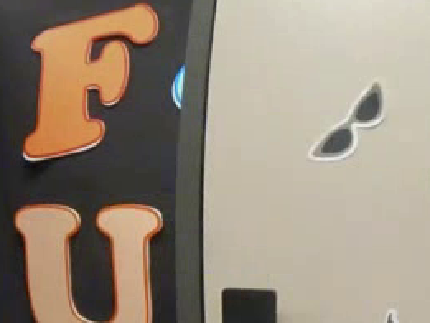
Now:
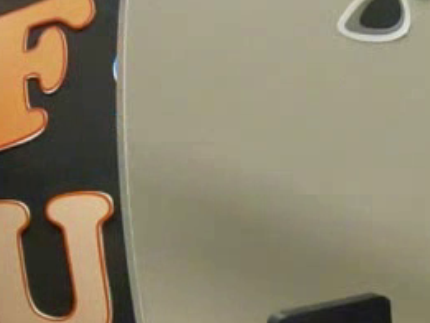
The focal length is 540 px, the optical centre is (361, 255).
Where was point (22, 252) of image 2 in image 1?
[68, 257]
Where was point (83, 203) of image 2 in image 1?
[132, 216]
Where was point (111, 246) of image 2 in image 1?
[157, 260]
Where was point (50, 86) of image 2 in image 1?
[109, 99]
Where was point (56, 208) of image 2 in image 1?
[106, 218]
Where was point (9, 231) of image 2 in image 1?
[57, 235]
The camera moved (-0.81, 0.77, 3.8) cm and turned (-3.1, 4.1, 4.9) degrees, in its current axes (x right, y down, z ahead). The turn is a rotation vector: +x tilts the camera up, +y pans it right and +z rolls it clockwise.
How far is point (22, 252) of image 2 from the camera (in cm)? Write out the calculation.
Match in image 1: (68, 257)
Lens distortion: too large to triangulate
Estimated depth ≈ 71.0 cm
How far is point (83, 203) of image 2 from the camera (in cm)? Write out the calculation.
Match in image 1: (132, 216)
Lens distortion: too large to triangulate
Estimated depth ≈ 70.3 cm
